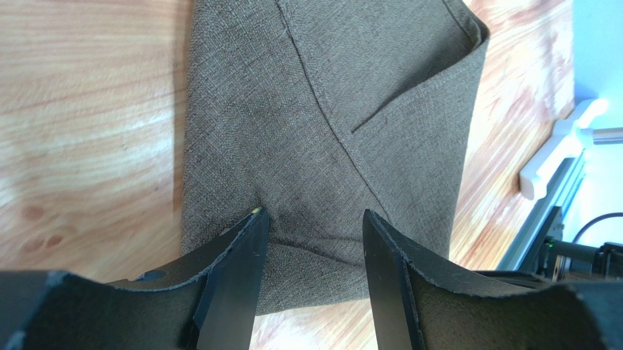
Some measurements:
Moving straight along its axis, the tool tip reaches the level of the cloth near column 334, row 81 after 7.5 centimeters.
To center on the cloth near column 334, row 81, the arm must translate right.
